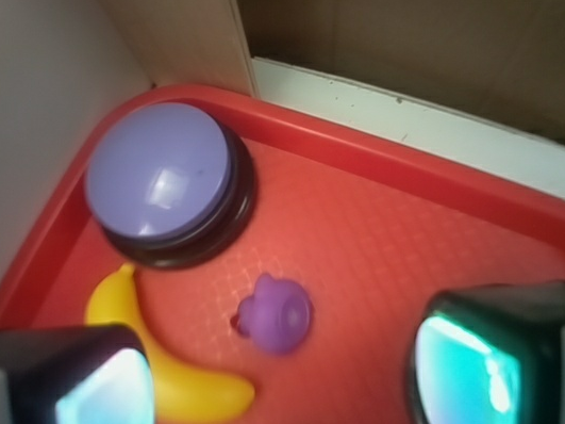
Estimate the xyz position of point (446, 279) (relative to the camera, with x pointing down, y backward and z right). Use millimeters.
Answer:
(32, -166, 79)

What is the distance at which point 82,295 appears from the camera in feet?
0.596

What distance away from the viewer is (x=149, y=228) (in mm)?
154

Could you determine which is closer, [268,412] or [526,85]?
[268,412]

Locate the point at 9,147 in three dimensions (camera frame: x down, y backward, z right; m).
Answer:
(-0.031, -0.159, -0.130)

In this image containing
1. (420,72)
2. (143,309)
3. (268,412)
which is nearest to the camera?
(268,412)

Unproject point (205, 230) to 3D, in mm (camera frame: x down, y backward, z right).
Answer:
(9, -164, -36)

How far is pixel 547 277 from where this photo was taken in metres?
0.161

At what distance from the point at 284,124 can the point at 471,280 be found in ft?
0.400

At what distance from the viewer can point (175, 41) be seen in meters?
0.179

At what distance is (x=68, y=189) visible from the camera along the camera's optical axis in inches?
7.40

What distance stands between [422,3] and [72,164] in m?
0.206

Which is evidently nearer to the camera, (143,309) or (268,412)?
(268,412)

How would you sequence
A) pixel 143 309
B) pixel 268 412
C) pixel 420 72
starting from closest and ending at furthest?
pixel 268 412 → pixel 143 309 → pixel 420 72

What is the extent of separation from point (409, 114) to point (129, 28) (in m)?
0.162

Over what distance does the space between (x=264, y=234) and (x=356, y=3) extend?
13.7 centimetres

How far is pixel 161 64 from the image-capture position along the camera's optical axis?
20.3 centimetres

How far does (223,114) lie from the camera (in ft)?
0.644

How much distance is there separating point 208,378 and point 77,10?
0.184 m

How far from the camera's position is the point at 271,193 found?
0.625 ft

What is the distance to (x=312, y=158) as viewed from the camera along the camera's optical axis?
0.194m

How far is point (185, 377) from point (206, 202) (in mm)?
74
